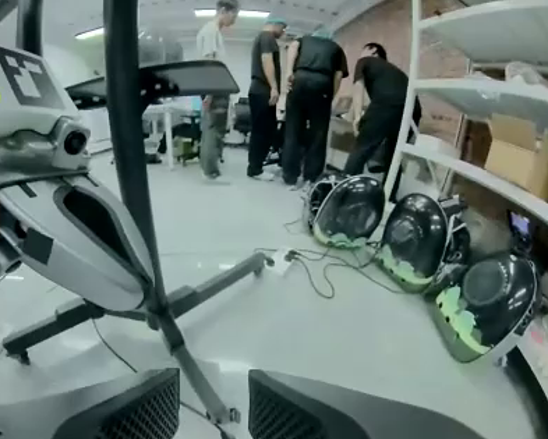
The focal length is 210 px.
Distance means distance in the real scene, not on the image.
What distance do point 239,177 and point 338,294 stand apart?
5.623ft

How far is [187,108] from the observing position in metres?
2.428

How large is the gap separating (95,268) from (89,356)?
1.862ft

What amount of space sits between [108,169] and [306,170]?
2.454 metres

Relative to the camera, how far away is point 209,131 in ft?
5.701

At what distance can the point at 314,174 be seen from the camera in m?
2.066

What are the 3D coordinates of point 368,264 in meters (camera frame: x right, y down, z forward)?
(0.488, 0.209, 1.070)

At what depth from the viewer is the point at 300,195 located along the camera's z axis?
1.937m

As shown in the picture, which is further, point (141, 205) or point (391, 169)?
point (391, 169)

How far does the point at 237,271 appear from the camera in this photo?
65.2 centimetres

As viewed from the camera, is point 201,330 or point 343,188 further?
point 343,188

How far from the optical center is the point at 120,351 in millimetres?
385

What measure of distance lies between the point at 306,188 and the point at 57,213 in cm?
204.2

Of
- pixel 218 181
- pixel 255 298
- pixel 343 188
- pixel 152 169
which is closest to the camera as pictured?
pixel 255 298

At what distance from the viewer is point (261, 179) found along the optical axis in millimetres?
2279

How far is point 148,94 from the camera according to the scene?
0.947 feet

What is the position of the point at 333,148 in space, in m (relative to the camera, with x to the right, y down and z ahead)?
(0.941, -1.103, 3.397)
